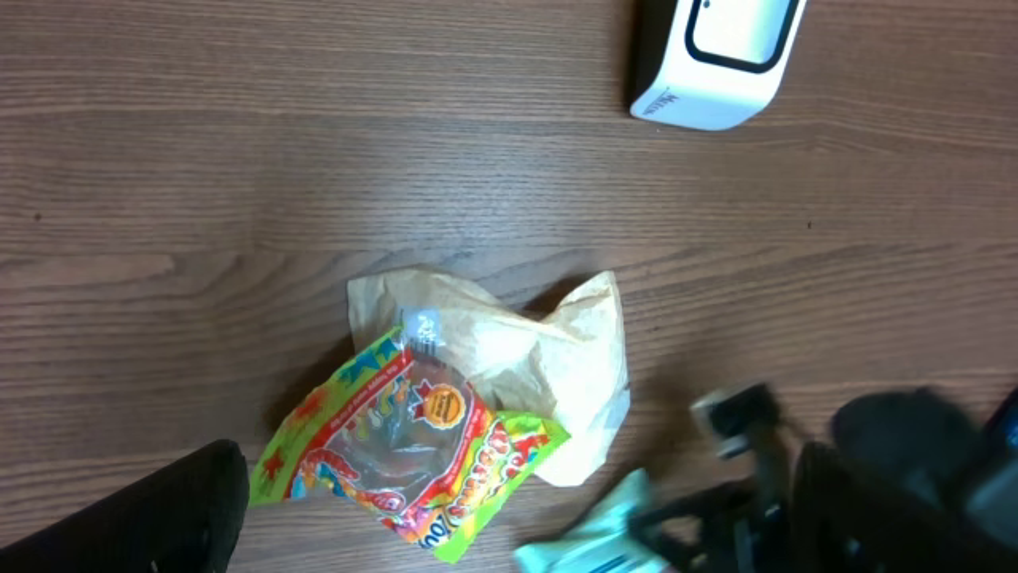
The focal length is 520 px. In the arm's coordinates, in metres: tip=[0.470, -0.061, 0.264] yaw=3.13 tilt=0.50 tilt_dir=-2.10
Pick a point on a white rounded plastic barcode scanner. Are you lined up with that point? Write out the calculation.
White rounded plastic barcode scanner: at (716, 42)
Going straight down, the gripper lands at: (413, 333)
Offset right in the image ≈ 0.189 m
Offset up in the image ≈ 0.185 m
Image right, in the arm's axes = (cos(yaw), sin(yaw)) = (cos(3.13), sin(3.13)) = (-1.000, 0.012)
Image up, in the arm's axes = (-sin(yaw), cos(yaw)) = (-0.012, -1.000)
Move = offset right · image right + offset up · image up = 0.189 · (-1.000, 0.012) + 0.185 · (-0.012, -1.000) = (-0.191, -0.183) m
New position = tip + move = (0.470, -0.061) + (-0.191, -0.183) = (0.279, -0.244) m
Distance to move = √((-0.191)² + (-0.183)²) = 0.265 m
Lined up (within 0.02 m)? 0.265 ≥ 0.02, so no
